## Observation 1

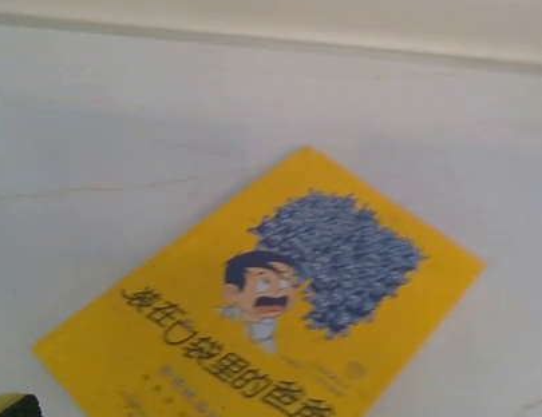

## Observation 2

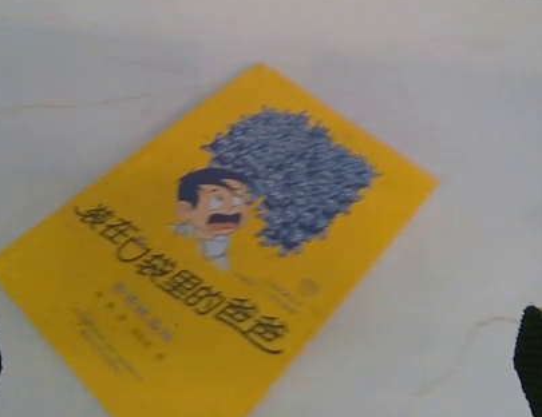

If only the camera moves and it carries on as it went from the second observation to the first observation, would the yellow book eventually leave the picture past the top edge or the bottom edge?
the bottom edge
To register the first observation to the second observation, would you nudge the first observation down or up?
up
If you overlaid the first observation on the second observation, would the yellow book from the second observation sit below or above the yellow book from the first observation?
above
